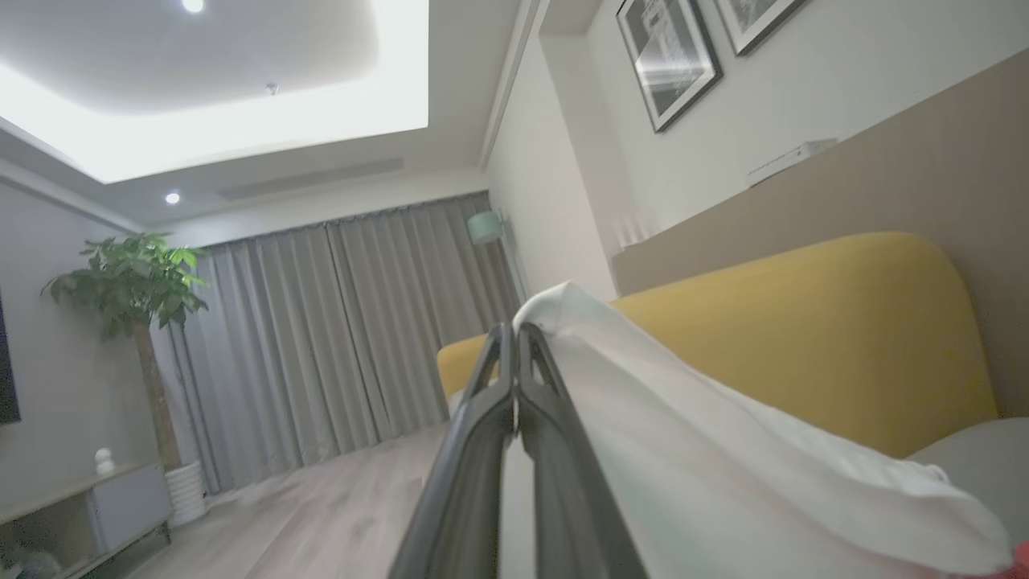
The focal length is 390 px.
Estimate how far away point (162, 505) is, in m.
2.10
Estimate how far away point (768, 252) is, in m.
1.09
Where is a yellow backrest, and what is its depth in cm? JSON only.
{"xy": [826, 326], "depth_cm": 67.2}
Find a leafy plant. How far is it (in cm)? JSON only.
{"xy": [133, 284], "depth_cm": 237.1}
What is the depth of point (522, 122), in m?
2.60
